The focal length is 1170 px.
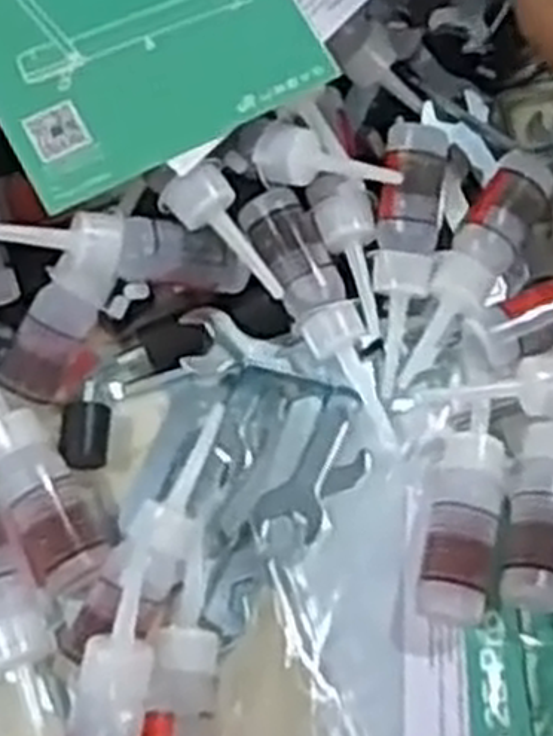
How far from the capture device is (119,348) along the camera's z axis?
507 mm

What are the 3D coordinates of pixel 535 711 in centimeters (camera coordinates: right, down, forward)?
(9.6, 12.7, 43.4)

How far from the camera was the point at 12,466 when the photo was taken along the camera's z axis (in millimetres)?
459

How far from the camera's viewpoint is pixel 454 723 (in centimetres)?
43.5

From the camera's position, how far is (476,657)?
0.442m

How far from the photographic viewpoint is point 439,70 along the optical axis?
1.725 ft

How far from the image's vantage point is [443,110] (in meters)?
0.512

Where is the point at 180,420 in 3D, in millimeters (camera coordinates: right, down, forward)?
(-38, 21, 487)

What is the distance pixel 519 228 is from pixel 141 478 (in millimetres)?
182

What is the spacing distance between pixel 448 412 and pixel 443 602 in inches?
3.06

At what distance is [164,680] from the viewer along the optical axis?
1.391 ft

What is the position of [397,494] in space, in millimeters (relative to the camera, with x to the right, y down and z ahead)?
(48, 50, 466)

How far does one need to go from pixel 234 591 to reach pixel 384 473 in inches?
2.90

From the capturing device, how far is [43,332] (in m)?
0.482

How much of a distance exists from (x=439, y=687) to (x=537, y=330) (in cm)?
14.1

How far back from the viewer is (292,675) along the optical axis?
1.454 feet

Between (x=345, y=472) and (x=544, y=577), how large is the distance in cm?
8.9

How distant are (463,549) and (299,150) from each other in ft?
0.556
